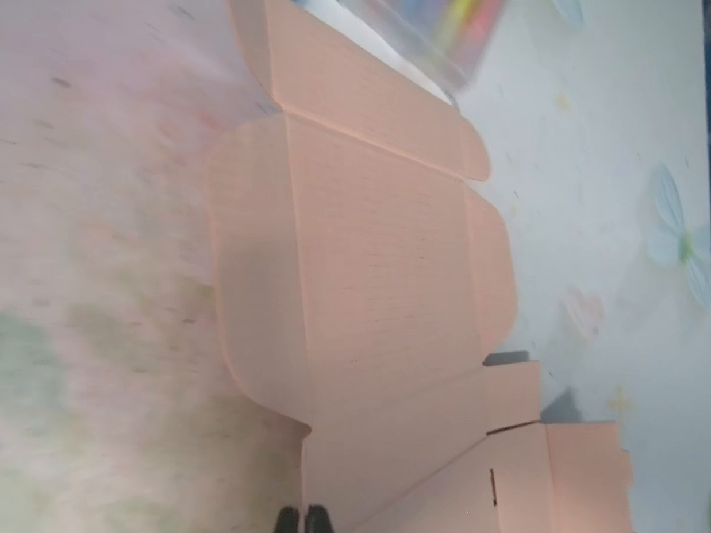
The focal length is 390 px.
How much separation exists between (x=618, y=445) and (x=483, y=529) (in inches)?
3.90

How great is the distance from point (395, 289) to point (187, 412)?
0.108 meters

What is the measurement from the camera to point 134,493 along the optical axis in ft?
0.484

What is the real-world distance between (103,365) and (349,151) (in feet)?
0.448

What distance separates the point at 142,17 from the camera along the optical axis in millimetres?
192

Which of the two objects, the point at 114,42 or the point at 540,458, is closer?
the point at 114,42

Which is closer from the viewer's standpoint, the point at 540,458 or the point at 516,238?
the point at 540,458

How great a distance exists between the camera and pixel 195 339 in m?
0.173

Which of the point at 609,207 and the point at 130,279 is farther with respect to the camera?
the point at 609,207

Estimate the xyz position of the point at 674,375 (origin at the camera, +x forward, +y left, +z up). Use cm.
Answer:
(33.8, -24.4, -8.1)

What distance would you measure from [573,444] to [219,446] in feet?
0.676

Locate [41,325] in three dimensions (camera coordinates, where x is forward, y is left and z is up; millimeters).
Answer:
(144, 132, -23)

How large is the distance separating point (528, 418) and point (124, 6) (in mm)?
306

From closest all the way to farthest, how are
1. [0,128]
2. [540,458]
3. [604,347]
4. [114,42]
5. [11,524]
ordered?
[11,524]
[0,128]
[114,42]
[540,458]
[604,347]

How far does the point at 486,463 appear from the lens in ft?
0.689

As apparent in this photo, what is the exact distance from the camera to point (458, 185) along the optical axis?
0.234m

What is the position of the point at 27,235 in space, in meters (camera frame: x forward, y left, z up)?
(0.149, 0.140, 0.013)

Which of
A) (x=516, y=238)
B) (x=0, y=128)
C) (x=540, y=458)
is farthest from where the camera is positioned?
(x=516, y=238)

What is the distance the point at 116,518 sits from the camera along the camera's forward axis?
143mm

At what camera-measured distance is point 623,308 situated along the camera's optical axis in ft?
1.062

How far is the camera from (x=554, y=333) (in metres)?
0.285

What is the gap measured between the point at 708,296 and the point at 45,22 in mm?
504

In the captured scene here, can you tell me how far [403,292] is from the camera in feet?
0.596
